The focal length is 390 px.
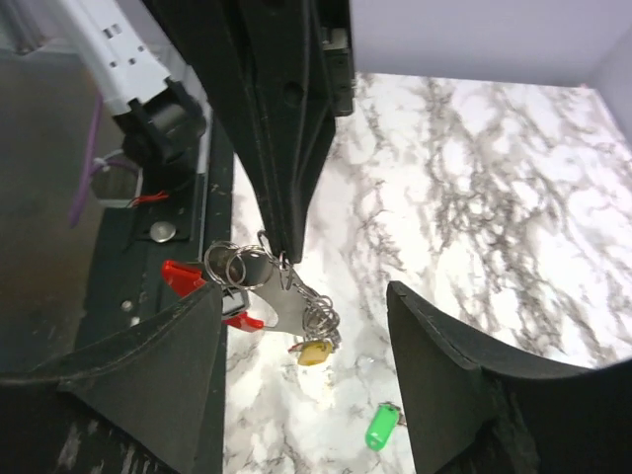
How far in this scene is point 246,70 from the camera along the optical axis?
143mm

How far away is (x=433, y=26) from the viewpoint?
676 millimetres

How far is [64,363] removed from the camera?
0.251 feet

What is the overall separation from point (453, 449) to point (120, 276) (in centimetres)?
46.3

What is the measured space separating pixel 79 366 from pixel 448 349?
74mm

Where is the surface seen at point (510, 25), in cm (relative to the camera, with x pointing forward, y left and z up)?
(68.5, -34.2, 38.2)

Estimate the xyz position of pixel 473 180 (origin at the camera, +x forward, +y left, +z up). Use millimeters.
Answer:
(611, -245, 93)

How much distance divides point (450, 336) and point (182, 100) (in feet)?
1.376

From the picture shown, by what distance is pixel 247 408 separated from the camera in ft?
1.349

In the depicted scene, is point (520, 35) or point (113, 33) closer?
point (113, 33)

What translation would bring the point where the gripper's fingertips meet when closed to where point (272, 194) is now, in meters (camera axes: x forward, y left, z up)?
(0.021, 0.014, 0.039)

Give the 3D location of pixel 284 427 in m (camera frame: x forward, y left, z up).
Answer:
(0.407, 0.036, -0.198)

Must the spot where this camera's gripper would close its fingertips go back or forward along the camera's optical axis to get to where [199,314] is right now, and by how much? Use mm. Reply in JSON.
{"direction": "back", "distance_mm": 29}

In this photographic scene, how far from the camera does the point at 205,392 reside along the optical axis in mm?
127

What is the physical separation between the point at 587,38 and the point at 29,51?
3.214ft

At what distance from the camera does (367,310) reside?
48.3 cm

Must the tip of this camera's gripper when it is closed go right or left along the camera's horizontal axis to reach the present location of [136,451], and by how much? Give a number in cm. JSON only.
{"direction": "left", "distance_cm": 3.1}

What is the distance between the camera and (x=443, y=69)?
2.476 ft

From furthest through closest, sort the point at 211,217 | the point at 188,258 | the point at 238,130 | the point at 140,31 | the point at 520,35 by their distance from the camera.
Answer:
the point at 520,35, the point at 140,31, the point at 211,217, the point at 188,258, the point at 238,130

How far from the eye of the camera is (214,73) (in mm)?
141

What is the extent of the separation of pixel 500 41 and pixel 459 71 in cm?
8.4

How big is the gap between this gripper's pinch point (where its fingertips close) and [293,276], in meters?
0.053

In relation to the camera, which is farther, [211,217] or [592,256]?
[592,256]

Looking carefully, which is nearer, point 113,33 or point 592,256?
point 113,33

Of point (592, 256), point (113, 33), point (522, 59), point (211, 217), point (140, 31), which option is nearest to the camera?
point (113, 33)

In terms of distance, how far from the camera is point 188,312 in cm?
11.1

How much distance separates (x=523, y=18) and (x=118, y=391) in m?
0.836
